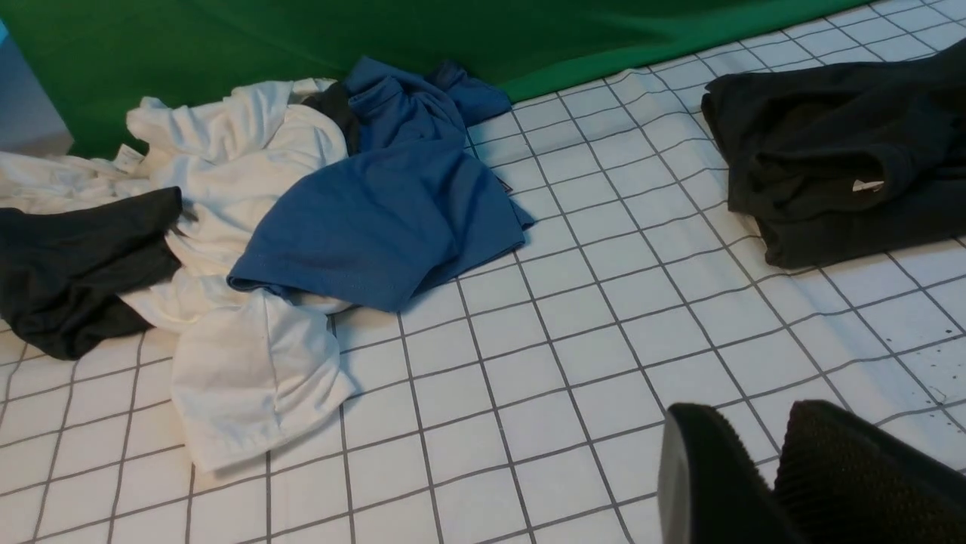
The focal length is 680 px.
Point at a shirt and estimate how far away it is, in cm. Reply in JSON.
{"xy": [829, 151], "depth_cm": 45.8}
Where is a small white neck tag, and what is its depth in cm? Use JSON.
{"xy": [866, 186], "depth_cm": 45.1}
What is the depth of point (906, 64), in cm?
55.8
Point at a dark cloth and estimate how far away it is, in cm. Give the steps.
Pixel: (67, 265)
Endpoints: (85, 209), (101, 341)
Apparent size = √((101 − 85)² + (341 − 209)²) = 133 px
Real size ≈ 10.2 cm
Depth = focal length × real size / apparent size = 680 × 10.2 / 133 = 52.2 cm
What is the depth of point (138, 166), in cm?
61.1
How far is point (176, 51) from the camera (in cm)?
59.8
